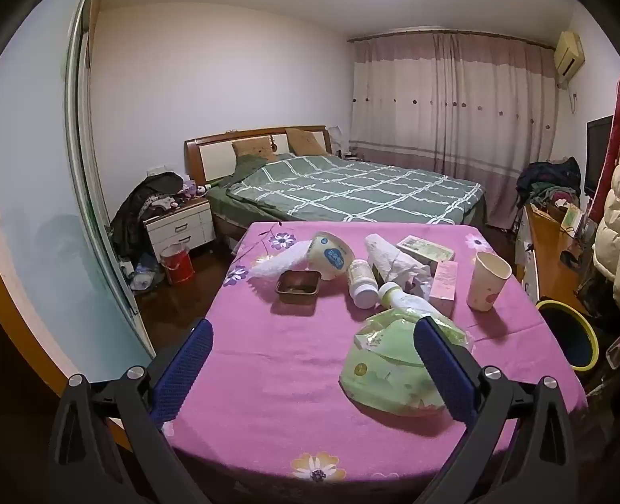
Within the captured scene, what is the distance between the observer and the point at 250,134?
94.35 inches

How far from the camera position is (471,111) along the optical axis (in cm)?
220.6

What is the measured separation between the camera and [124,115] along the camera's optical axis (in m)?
1.46

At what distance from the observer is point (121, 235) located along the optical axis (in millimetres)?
1542

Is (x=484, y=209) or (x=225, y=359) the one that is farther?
(x=484, y=209)

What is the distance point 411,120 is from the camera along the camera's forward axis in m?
2.83

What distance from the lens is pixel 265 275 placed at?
1.445 ft

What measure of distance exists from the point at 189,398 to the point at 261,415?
97 mm

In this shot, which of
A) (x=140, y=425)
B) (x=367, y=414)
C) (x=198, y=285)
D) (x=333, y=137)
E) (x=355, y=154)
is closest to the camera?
(x=140, y=425)

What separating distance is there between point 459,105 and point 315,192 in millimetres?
2430

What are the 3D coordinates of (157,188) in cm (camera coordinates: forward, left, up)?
(165.1, 122.4, 50.7)

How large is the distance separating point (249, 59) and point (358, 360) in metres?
2.98

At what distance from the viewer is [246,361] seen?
30.3 centimetres

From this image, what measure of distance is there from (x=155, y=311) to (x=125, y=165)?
1.32 metres

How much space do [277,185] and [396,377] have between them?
188.6 centimetres

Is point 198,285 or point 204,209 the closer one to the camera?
point 198,285

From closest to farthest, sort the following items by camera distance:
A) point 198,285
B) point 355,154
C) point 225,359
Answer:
point 225,359
point 198,285
point 355,154

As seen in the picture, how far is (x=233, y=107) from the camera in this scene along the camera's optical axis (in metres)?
2.19

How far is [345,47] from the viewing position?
2814mm

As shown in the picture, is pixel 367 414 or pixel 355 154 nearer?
pixel 367 414

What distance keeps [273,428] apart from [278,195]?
1.50 m

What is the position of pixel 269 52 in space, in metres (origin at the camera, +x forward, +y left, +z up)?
(2.172, 0.472, 2.352)

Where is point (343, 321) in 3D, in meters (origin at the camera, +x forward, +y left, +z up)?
(0.368, -0.052, -0.107)
